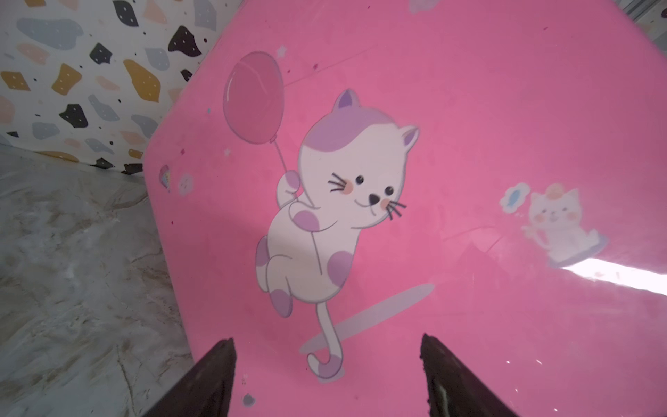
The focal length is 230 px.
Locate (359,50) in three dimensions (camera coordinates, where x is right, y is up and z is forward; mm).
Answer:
(19, 102, 153)

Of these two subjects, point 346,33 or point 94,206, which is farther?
point 94,206

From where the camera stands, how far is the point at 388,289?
0.496 feet

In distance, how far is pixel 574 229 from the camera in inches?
4.51

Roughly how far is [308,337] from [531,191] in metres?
0.165

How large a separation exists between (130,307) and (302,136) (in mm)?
378

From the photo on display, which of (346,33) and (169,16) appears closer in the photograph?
(346,33)

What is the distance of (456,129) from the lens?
0.416ft

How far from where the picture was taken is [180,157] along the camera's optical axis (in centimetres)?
23.6

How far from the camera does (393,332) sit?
15.3cm

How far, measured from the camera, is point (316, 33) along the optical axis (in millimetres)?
168

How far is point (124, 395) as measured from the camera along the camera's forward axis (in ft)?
0.976

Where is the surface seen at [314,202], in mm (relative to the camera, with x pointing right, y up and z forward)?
(-11, 10, 172)

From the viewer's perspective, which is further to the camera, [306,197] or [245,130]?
[245,130]

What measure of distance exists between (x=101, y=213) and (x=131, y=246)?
74mm

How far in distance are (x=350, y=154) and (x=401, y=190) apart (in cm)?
4.2

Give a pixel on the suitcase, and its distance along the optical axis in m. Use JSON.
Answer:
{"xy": [469, 144], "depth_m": 0.125}

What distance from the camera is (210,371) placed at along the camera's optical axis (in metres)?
0.074
